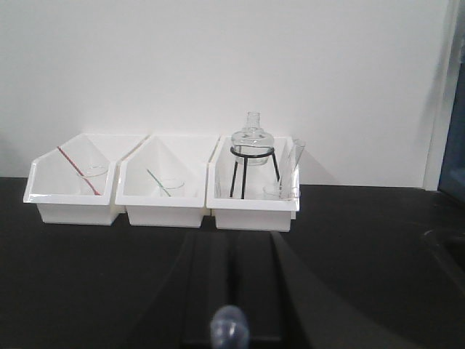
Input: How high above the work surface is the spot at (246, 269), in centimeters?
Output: Its height is 27.1 centimetres.
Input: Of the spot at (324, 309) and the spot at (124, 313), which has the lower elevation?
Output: The spot at (124, 313) is lower.
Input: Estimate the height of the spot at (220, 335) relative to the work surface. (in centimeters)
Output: It's 27.5 centimetres up.
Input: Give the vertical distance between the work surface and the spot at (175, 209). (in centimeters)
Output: Its height is 3.9 centimetres.
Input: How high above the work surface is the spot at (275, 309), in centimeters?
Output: Its height is 27.2 centimetres.
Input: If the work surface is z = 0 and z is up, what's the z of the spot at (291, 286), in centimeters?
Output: It's 27.5 centimetres up.
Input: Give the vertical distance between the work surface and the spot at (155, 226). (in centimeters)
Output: It's 0.0 centimetres up.
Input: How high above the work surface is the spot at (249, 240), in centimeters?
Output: It's 27.1 centimetres up.
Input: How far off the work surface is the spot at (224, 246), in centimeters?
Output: It's 27.2 centimetres up.
